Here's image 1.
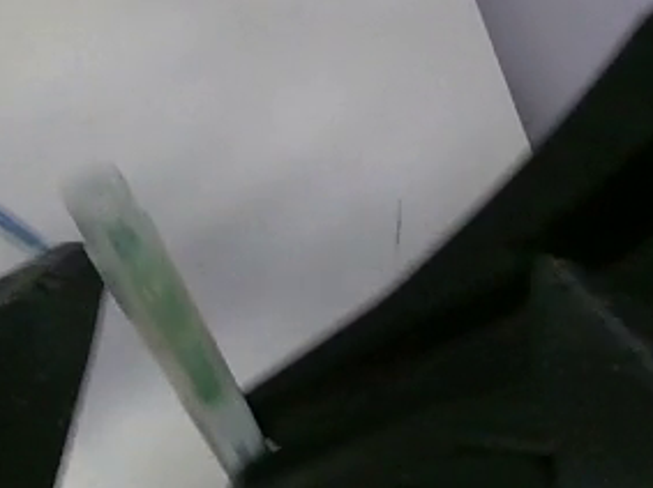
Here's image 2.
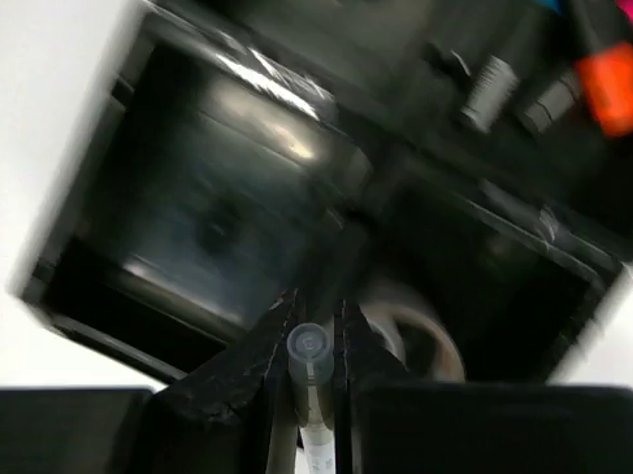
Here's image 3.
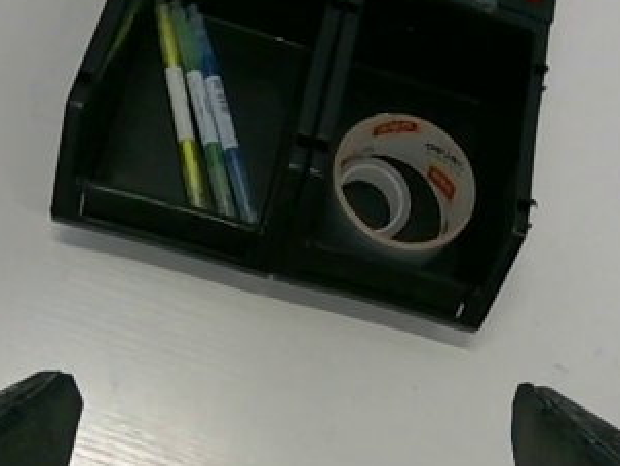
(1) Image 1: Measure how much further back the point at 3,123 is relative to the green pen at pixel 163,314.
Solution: Estimated 26.2cm.
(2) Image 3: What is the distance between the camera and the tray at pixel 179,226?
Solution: Close to 42.7cm.
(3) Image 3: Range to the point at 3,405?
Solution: The camera is 12.2cm from the point at 3,405.
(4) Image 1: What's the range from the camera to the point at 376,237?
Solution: Depth: 59.6cm.
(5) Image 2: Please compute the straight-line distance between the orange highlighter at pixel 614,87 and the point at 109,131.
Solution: Best guess: 24.2cm.
